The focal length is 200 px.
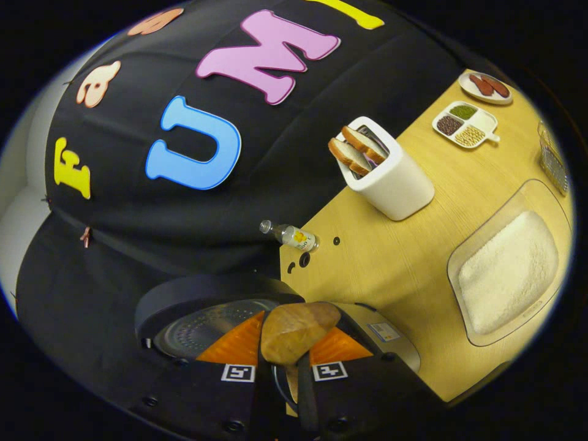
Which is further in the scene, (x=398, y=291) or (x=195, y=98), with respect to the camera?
(x=195, y=98)

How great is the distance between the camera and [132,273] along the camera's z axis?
0.643 m

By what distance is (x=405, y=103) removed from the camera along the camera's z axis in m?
0.455

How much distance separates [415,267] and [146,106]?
844 millimetres

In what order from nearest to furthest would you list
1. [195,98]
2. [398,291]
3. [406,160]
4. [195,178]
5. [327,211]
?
1. [406,160]
2. [398,291]
3. [195,98]
4. [195,178]
5. [327,211]

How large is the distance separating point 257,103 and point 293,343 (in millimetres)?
574

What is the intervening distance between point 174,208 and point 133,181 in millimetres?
197

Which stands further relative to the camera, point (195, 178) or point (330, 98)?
point (195, 178)

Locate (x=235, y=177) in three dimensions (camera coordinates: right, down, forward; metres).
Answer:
(-0.182, -0.156, 0.584)

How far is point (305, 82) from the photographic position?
411mm

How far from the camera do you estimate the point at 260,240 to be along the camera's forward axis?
0.762 metres

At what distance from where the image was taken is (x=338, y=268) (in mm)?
496

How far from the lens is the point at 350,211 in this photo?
550 millimetres

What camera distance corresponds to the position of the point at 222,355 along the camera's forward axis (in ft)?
0.223

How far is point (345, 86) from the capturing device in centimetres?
42.1

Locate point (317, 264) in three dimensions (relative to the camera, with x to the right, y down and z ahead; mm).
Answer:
(73, 150, 575)

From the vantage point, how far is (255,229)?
0.723 meters

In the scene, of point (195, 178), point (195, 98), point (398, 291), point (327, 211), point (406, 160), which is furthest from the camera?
point (327, 211)

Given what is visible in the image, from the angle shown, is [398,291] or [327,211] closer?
[398,291]

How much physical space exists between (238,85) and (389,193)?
1.589ft

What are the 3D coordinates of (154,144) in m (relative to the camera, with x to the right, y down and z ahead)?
(-0.424, -0.270, 0.444)

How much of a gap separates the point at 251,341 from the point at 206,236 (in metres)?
0.677

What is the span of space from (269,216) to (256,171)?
19.4 centimetres
